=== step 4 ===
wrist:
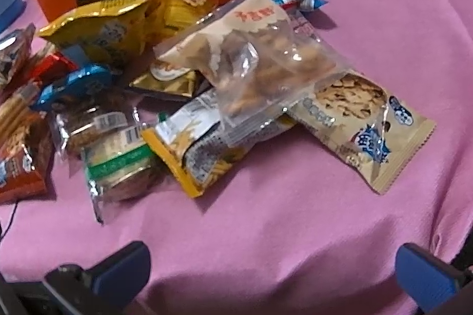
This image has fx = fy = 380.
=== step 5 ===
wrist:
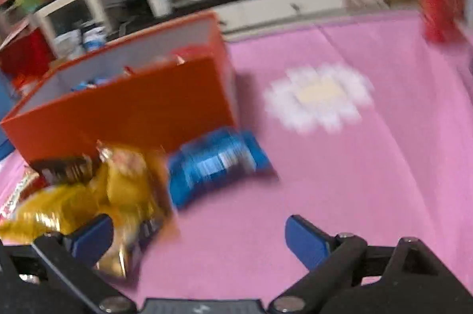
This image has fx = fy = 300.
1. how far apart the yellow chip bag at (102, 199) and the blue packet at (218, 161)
Roughly 4.1 inches
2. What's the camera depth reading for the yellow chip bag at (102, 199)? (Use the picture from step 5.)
Roughly 9.4 inches
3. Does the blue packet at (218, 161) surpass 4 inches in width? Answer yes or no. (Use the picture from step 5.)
No
